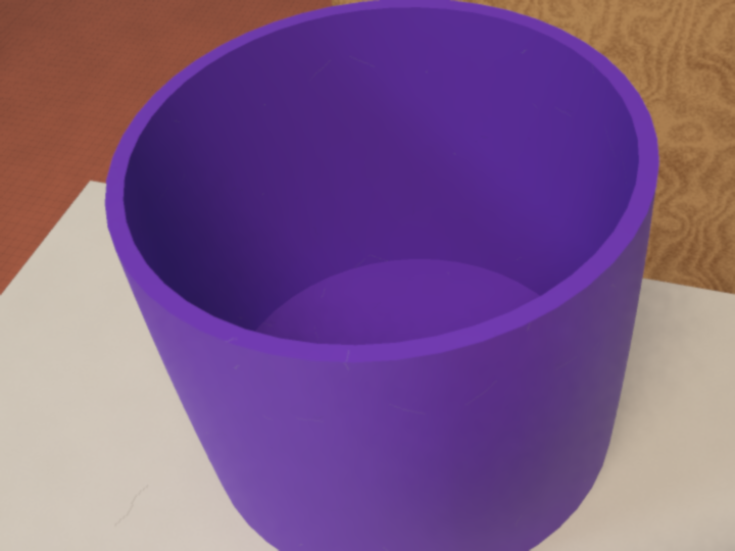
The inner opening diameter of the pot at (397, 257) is 0.12 metres.
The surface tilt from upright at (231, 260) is 3°.
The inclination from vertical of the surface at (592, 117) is 1°.
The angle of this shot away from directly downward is 44°.
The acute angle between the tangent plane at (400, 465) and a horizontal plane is 88°.
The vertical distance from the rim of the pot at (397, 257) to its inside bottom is 0.10 metres.
